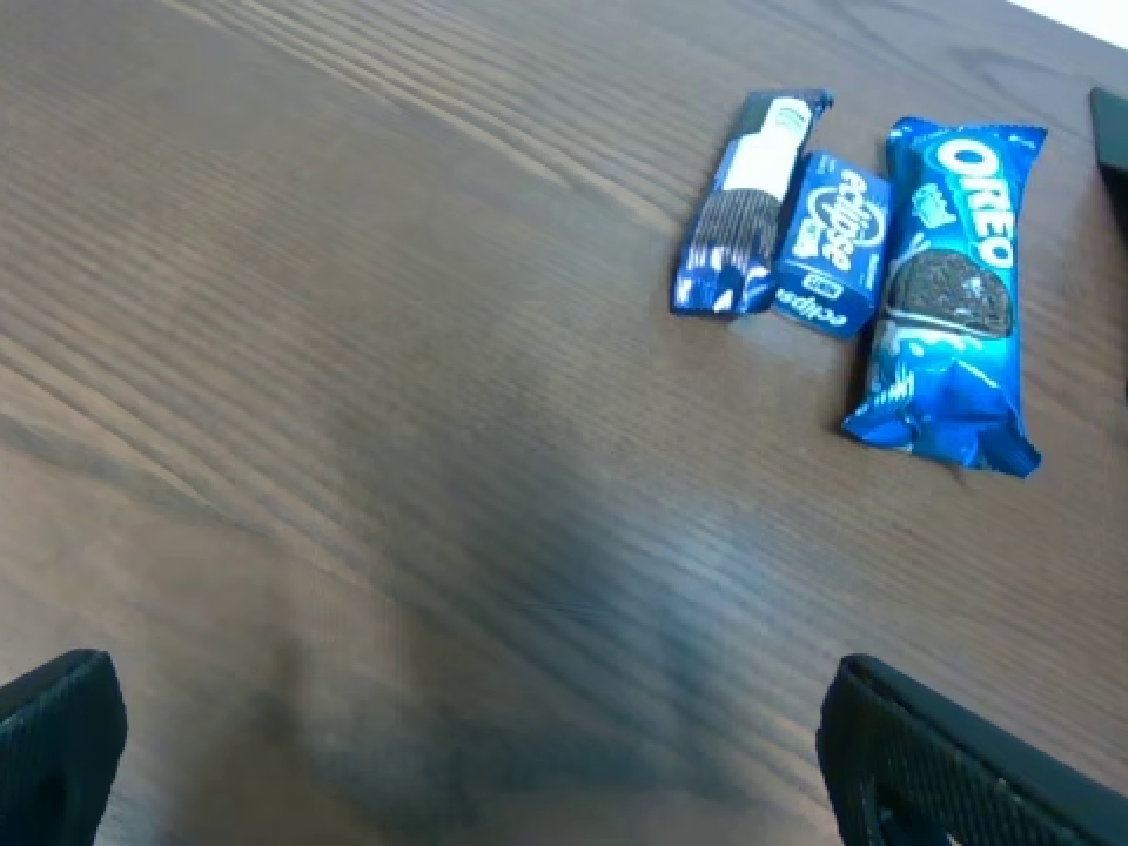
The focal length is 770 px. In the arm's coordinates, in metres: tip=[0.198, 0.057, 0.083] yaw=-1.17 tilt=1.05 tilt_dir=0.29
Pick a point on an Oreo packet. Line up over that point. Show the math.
Oreo packet: pixel (938, 412)
Going straight down, the gripper lands at: (382, 798)
Gap right in the image ≈ 0.159 m
Gap up in the image ≈ 0.108 m
Image right, in the arm's axes = (cos(yaw), sin(yaw)) = (cos(-1.17), sin(-1.17)) = (0.390, -0.921)
Image up, in the arm's axes = (-sin(yaw), cos(yaw)) = (0.921, 0.390)
Move = gap right × image right + gap up × image up = 0.159 × (0.390, -0.921) + 0.108 × (0.921, 0.390) = (0.161, -0.104) m
Target = tip + move = (0.198, 0.057) + (0.161, -0.104) = (0.359, -0.047) m
Length of the move = √(0.161² + (-0.104)²) = 0.192 m
Lined up before moving (within 0.02 m)? 0.192 ≥ 0.02, so no
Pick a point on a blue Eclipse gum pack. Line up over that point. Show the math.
Blue Eclipse gum pack: pixel (828, 269)
Going straight down, the gripper lands at: (382, 798)
Gap right in the image ≈ 0.141 m
Gap up in the image ≈ 0.168 m
Image right, in the arm's axes = (cos(yaw), sin(yaw)) = (cos(-1.17), sin(-1.17)) = (0.390, -0.921)
Image up, in the arm's axes = (-sin(yaw), cos(yaw)) = (0.921, 0.390)
Move = gap right × image right + gap up × image up = 0.141 × (0.390, -0.921) + 0.168 × (0.921, 0.390) = (0.210, -0.064) m
Target = tip + move = (0.198, 0.057) + (0.210, -0.064) = (0.408, -0.007) m
Length of the move = √(0.210² + (-0.064)²) = 0.220 m
Lined up before moving (within 0.02 m)? 0.220 ≥ 0.02, so no
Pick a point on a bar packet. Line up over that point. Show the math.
Bar packet: pixel (724, 278)
Going straight down, the gripper lands at: (382, 798)
Gap right in the image ≈ 0.103 m
Gap up in the image ≈ 0.161 m
Image right, in the arm's axes = (cos(yaw), sin(yaw)) = (cos(-1.17), sin(-1.17)) = (0.390, -0.921)
Image up, in the arm's axes = (-sin(yaw), cos(yaw)) = (0.921, 0.390)
Move = gap right × image right + gap up × image up = 0.103 × (0.390, -0.921) + 0.161 × (0.921, 0.390) = (0.188, -0.032) m
Target = tip + move = (0.198, 0.057) + (0.188, -0.032) = (0.386, 0.025) m
Length of the move = √(0.188² + (-0.032)²) = 0.191 m
Lined up before moving (within 0.02 m)? 0.191 ≥ 0.02, so no
